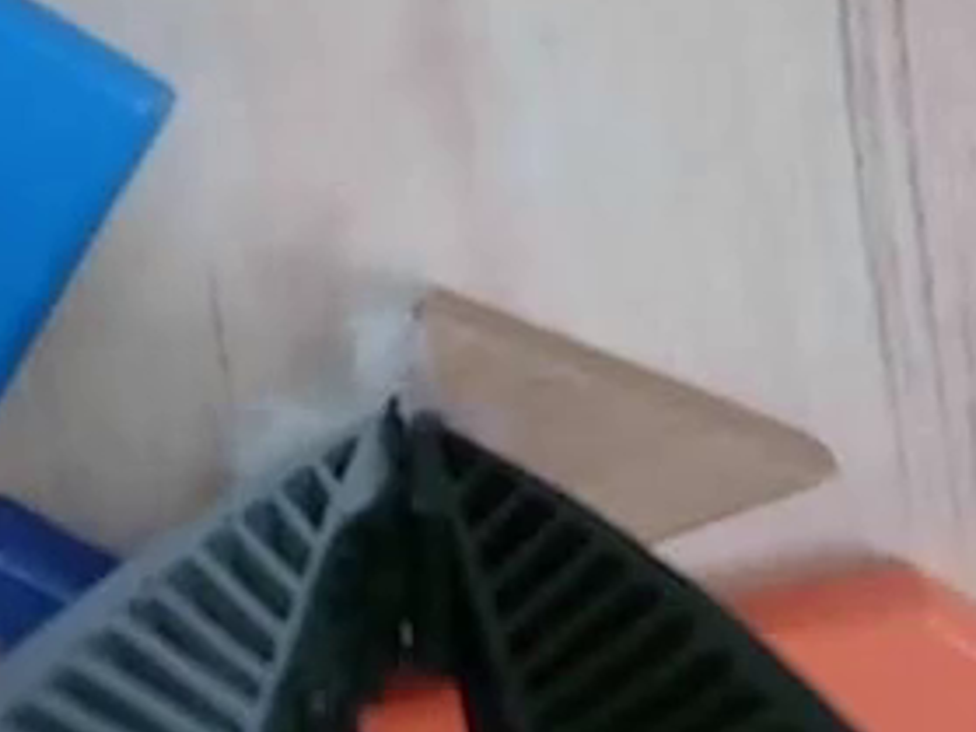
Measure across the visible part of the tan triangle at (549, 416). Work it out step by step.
Physical size: about 2.8 cm
Edges: (421, 366), (770, 504)
Size in pixels = sqrt((770 - 421)^2 + (504 - 366)^2) = 375 px
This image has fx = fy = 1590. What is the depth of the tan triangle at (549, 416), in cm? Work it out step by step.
Distance from the camera = focal length * physical size / size in pixels = 1590 * 2.8 / 375 = 11.9 cm
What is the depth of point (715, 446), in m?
0.119
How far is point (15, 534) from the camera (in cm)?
11.7
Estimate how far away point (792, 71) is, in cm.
11.2
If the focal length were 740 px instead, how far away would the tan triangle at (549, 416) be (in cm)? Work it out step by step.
Distance from the camera = focal length * physical size / size in pixels = 740 * 2.8 / 375 = 5.5 cm
